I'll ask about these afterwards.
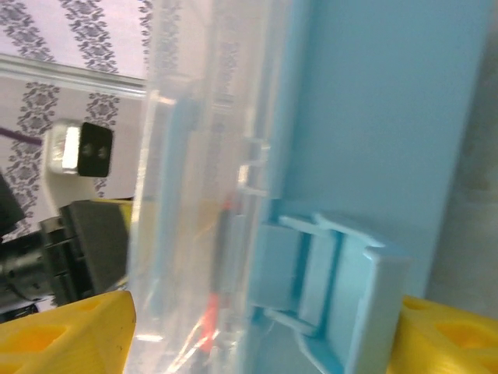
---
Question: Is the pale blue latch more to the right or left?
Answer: Right.

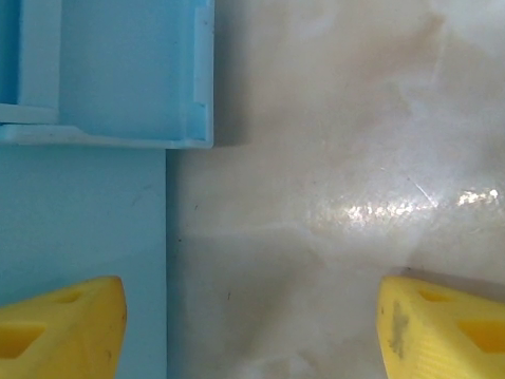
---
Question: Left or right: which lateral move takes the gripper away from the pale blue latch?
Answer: Right.

